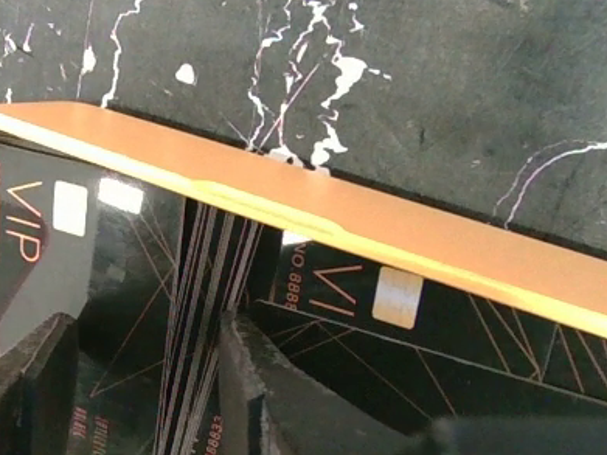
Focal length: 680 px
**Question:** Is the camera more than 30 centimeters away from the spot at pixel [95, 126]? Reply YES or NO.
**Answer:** NO.

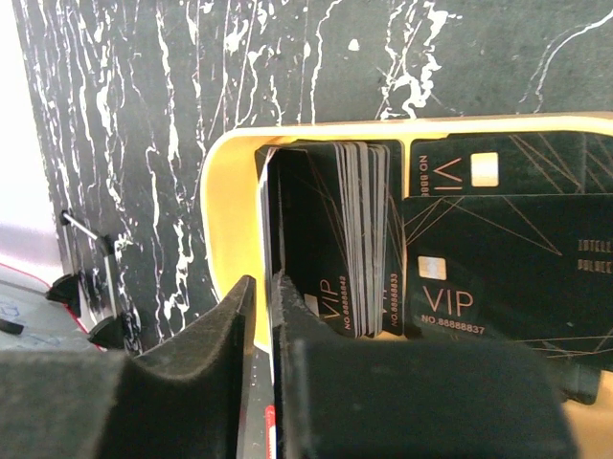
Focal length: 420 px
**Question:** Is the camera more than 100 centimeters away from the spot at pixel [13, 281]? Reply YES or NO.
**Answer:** NO.

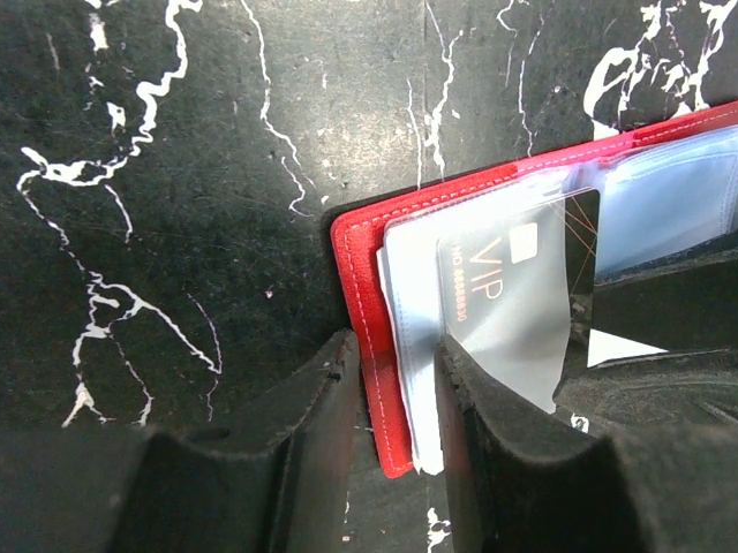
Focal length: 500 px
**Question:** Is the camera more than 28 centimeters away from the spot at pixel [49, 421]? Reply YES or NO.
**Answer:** NO.

